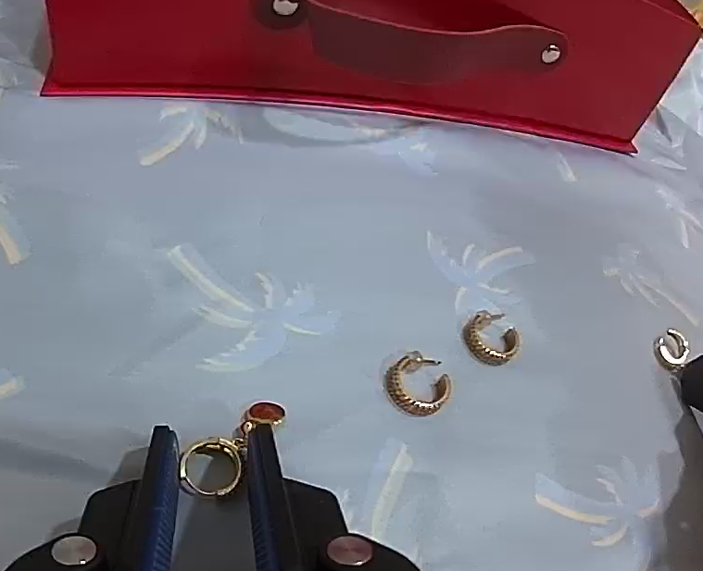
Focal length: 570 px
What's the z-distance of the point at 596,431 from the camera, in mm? Roughly 167 millimetres
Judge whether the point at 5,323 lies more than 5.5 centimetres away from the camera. Yes
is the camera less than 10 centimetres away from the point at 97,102 No
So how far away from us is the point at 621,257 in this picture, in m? Roughly 0.24 metres
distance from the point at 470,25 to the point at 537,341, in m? Roughly 0.14 metres
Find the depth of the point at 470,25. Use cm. Roughly 23 centimetres
